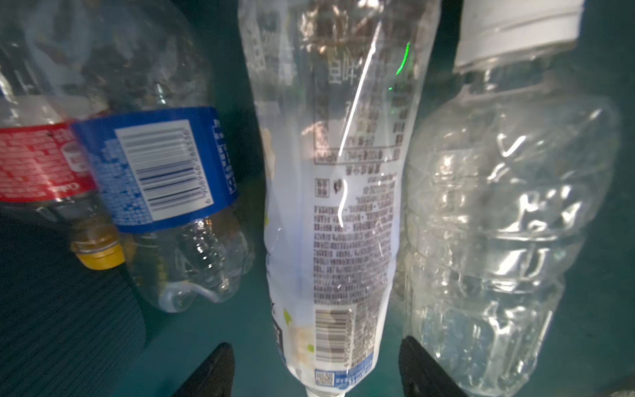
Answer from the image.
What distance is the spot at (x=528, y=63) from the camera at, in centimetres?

8.2 centimetres

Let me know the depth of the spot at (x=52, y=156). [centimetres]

9.4 centimetres

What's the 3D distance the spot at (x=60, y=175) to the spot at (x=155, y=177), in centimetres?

4.7 centimetres

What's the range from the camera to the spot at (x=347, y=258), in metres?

0.086 metres

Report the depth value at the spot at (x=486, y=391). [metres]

0.100 metres

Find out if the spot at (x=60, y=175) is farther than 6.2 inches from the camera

No

